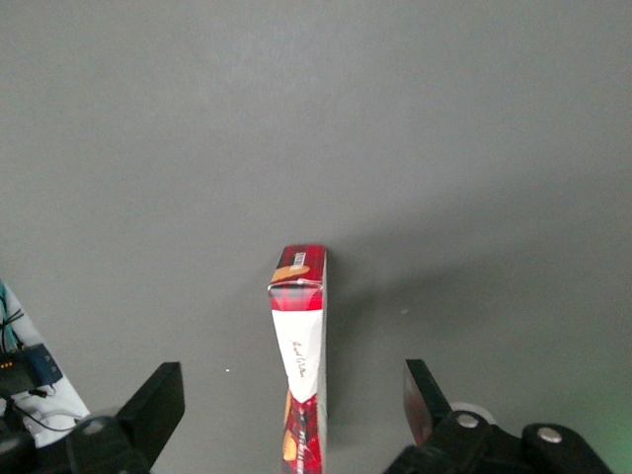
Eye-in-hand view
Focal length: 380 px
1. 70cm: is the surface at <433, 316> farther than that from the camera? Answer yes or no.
no
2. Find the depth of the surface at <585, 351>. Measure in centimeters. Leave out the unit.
39.2
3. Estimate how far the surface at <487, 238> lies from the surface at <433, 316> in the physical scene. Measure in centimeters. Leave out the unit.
9.6
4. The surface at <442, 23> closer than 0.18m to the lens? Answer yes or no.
no
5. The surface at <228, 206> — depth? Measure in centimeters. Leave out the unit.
37.9
